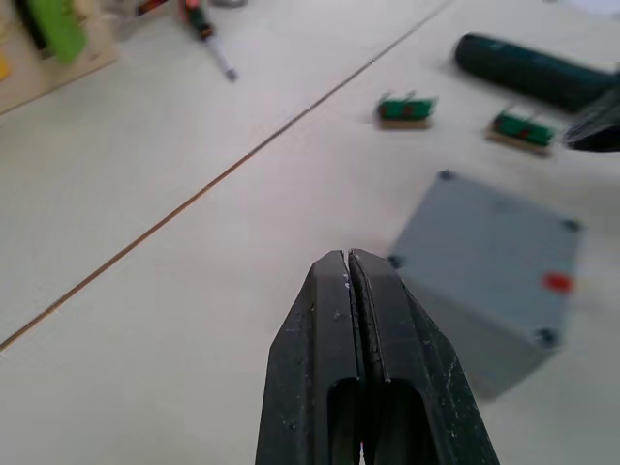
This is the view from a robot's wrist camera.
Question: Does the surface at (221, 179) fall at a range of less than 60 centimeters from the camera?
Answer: yep

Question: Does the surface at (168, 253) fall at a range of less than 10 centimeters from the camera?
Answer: nope

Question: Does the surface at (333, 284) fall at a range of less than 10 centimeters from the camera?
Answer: yep

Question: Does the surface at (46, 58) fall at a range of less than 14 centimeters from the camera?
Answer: nope

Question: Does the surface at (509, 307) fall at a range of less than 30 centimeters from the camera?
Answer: yep

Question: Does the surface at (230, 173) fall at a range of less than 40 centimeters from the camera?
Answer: yep

